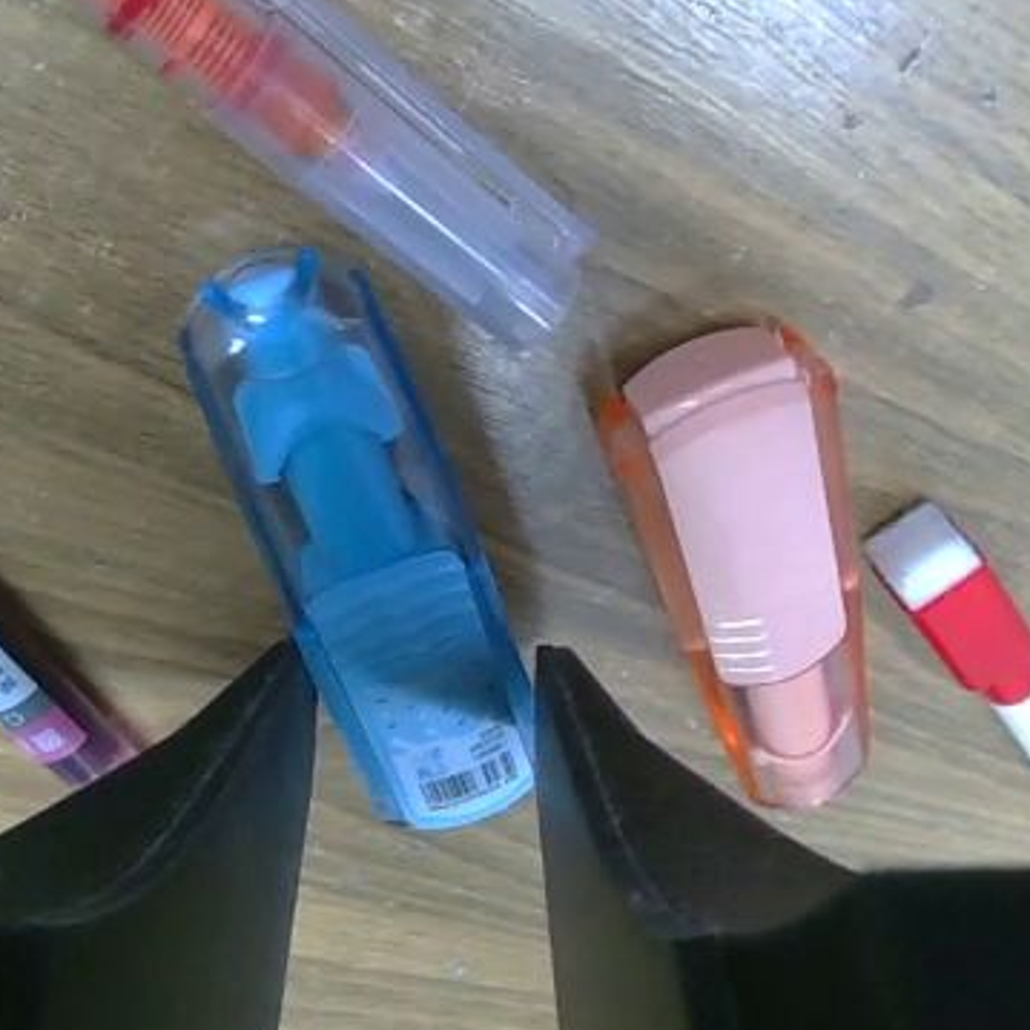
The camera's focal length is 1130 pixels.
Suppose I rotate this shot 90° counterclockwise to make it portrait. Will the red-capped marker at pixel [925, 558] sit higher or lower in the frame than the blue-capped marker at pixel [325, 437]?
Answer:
higher
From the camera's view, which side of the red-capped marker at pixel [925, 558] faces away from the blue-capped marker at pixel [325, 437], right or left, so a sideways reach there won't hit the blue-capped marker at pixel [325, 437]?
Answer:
right
